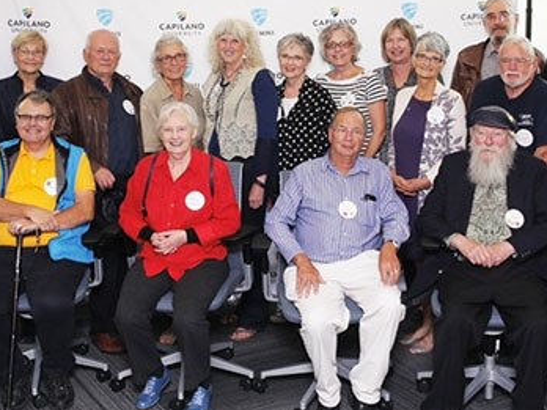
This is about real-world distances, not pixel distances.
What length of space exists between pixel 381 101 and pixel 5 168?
174 centimetres

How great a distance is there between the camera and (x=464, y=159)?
3.63 meters

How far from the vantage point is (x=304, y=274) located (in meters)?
3.51

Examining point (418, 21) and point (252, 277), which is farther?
point (418, 21)

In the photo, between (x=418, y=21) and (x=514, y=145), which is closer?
(x=514, y=145)

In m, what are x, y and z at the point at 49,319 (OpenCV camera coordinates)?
(-0.93, 0.48, 3.72)

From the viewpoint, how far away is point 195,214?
147 inches

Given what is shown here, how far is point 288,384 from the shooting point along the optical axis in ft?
13.0

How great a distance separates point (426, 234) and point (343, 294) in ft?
1.38

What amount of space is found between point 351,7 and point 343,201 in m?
1.86

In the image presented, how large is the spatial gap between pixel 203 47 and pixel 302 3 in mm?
628

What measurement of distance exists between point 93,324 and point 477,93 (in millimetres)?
2185

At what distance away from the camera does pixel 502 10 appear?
4.43 metres

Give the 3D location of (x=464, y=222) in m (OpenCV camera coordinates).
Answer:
(0.78, 0.07, 3.58)

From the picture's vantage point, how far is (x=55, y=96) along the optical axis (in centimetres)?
424

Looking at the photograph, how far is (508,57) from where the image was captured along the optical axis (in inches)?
150

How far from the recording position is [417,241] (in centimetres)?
389

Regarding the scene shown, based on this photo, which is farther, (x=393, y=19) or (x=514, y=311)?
(x=393, y=19)

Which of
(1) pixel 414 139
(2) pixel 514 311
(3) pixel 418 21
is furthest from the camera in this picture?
(3) pixel 418 21

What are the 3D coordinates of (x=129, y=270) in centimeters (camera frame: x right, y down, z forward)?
(-62, 28, 386)

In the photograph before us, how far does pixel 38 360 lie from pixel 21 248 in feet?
1.75

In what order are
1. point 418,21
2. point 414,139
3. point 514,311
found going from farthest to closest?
point 418,21 → point 414,139 → point 514,311

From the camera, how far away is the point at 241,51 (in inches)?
168
